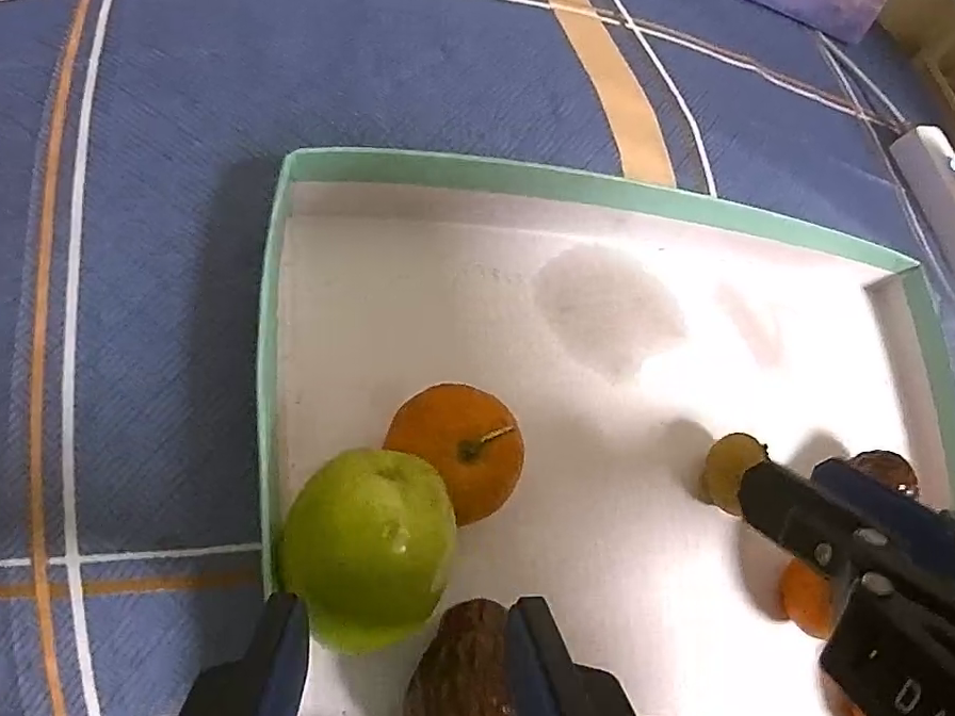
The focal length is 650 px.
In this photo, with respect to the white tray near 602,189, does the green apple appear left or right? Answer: left
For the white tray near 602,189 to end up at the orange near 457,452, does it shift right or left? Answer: left
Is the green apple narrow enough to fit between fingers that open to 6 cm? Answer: yes
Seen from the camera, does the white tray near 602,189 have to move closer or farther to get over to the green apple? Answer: closer
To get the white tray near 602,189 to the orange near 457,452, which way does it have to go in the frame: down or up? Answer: down
